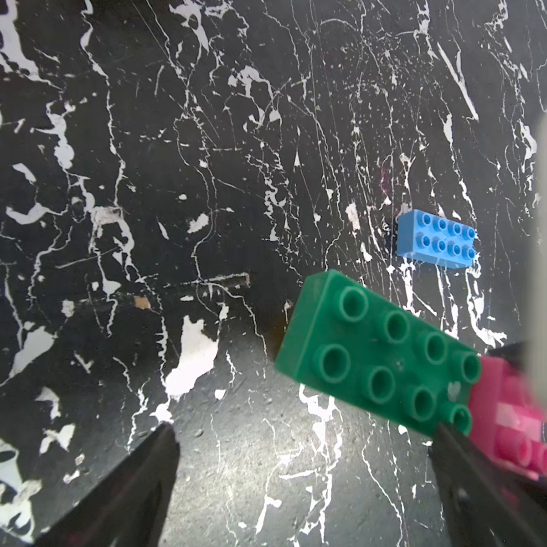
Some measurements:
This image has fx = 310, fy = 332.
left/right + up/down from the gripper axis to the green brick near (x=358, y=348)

Right by 1.4 cm, then up by 2.9 cm.

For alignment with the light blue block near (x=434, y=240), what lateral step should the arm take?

Right by 9.8 cm.

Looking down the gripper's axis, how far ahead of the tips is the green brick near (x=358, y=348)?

Around 0.6 cm.

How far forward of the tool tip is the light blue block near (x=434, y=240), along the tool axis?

Around 15.8 cm.

